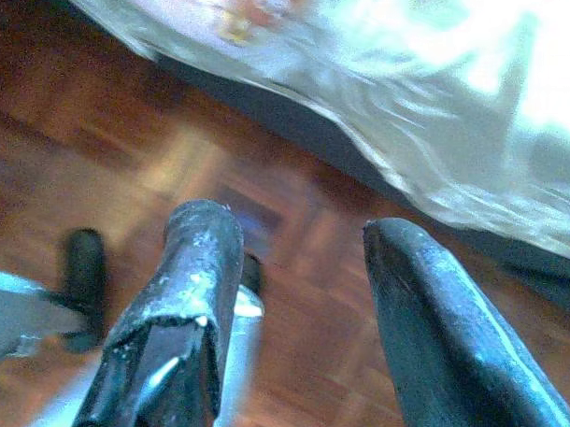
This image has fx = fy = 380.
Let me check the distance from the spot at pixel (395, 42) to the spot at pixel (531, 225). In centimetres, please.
~22.9 centimetres
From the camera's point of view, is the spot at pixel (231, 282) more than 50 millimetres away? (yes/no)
Yes
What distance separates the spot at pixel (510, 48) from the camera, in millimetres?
~230 millimetres
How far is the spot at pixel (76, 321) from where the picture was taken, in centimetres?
~52.5 centimetres
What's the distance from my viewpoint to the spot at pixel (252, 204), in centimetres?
~66.3 centimetres
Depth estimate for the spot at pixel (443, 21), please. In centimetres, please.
~23.0 centimetres
